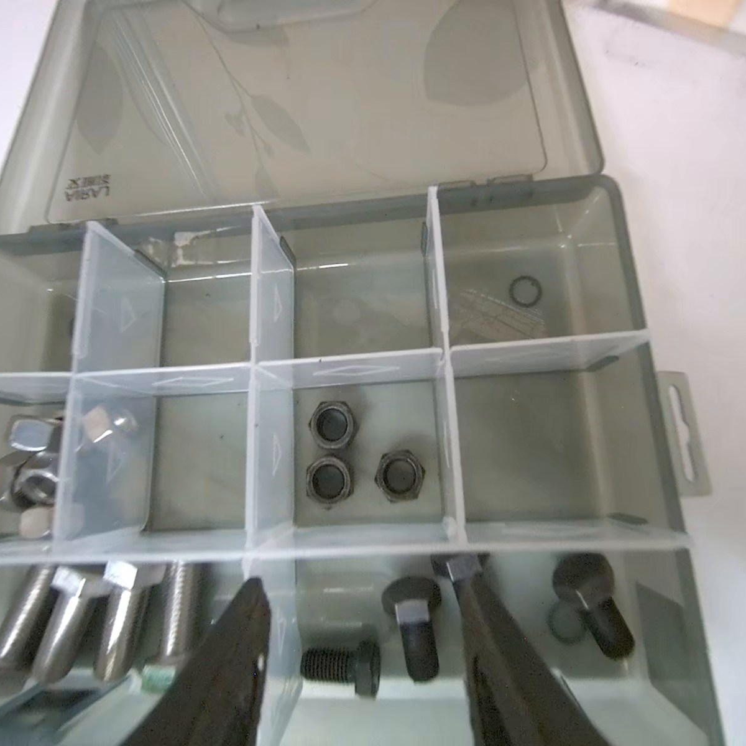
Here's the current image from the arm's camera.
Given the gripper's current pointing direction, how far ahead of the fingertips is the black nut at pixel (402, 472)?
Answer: 90 mm
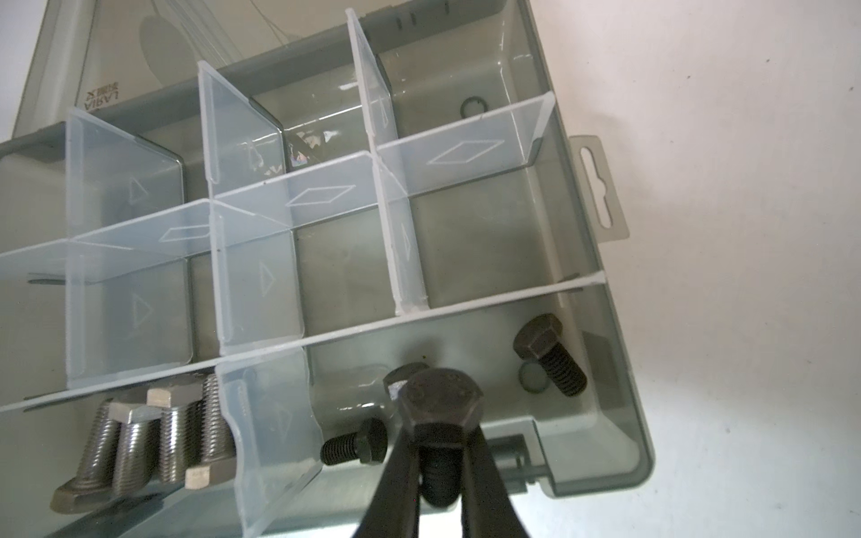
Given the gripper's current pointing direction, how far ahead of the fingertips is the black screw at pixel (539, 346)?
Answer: 45 mm
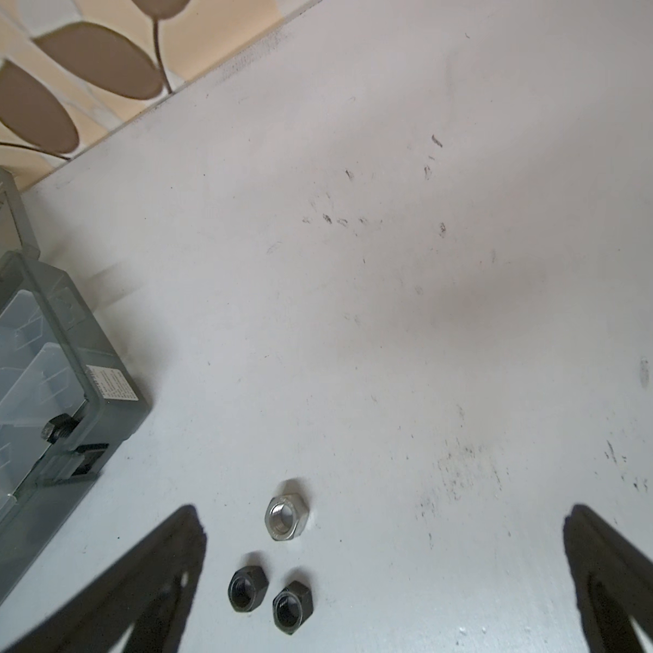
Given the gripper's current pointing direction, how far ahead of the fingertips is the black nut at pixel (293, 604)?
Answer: 66 mm
